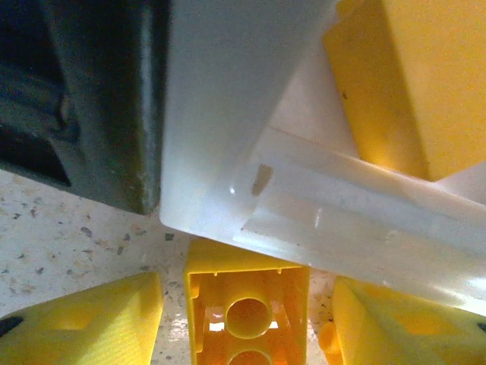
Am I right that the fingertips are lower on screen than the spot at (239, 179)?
Yes.
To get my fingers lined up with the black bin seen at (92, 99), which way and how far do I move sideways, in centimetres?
Roughly 1.9 cm to the left.
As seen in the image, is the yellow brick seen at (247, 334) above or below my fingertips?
In the image, the yellow brick seen at (247, 334) is below the fingertips.
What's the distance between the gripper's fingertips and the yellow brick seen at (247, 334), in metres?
Roughly 0.016 m.
